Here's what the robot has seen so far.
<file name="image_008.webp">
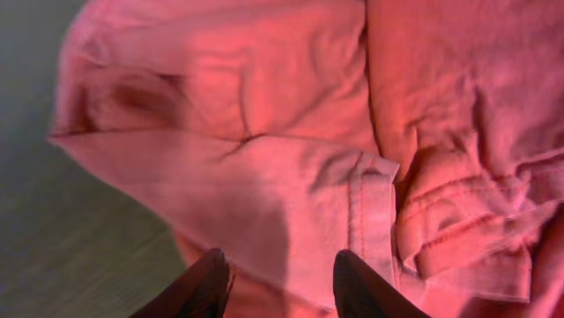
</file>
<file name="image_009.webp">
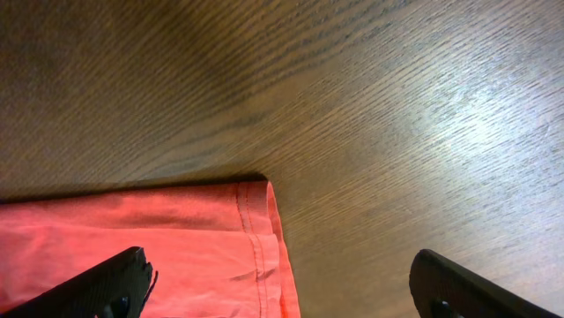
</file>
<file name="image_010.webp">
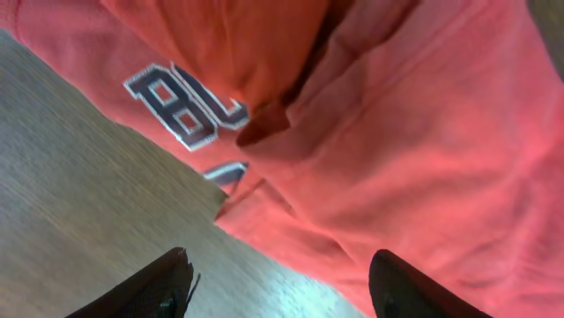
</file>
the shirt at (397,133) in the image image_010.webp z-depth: 117 mm
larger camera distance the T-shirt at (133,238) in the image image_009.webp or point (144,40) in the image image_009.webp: The T-shirt at (133,238) in the image image_009.webp
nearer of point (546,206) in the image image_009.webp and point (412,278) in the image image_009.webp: Point (412,278) in the image image_009.webp
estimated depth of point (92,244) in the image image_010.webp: 176 mm
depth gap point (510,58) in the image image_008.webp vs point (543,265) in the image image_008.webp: 24 mm
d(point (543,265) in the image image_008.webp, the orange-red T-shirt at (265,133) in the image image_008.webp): 136 mm
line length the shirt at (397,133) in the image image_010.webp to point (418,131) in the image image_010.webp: 10 mm
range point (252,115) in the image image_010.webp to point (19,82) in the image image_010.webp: 135 mm
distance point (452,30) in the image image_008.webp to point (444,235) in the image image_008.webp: 106 mm
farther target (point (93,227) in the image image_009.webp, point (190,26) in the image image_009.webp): Point (93,227) in the image image_009.webp
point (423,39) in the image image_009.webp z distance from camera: 137 mm
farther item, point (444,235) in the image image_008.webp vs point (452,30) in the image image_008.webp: Point (452,30) in the image image_008.webp
